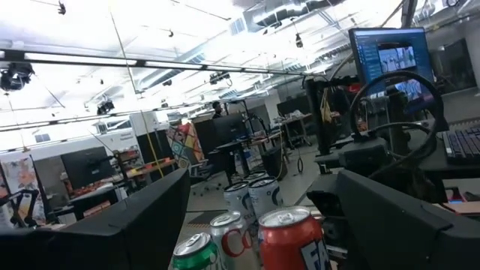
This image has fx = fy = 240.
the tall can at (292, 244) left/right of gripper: right
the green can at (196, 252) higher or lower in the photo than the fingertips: lower
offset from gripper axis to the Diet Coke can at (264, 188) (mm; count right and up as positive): (27, -172)
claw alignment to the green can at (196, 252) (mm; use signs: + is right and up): (-72, -199)
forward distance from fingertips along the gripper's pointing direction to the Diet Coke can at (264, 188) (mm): 269
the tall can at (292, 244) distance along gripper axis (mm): 72
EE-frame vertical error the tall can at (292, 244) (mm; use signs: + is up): -107
